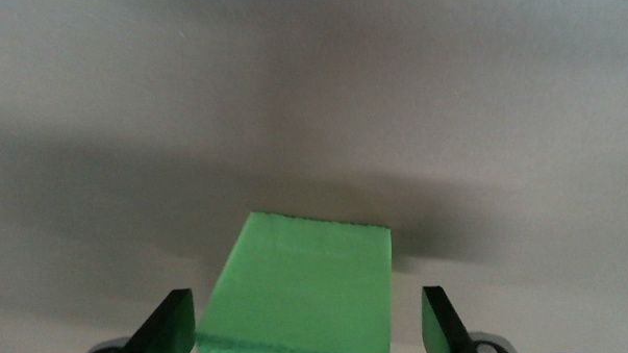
1. What is the separation between the fingertips and the green block at column 297, row 318?
The gap between the jaw tips and the green block at column 297, row 318 is about 3.5 cm.
